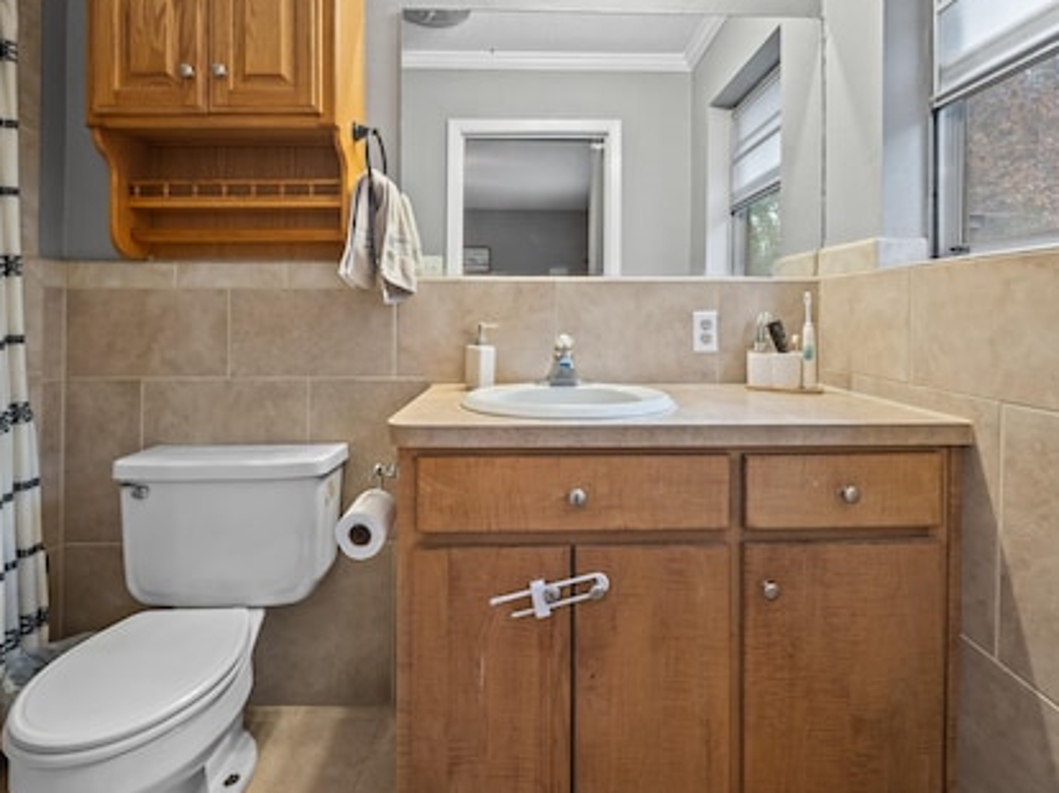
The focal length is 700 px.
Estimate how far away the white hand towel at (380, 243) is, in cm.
176.7
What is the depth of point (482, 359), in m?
1.845
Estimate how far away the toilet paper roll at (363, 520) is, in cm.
143.8
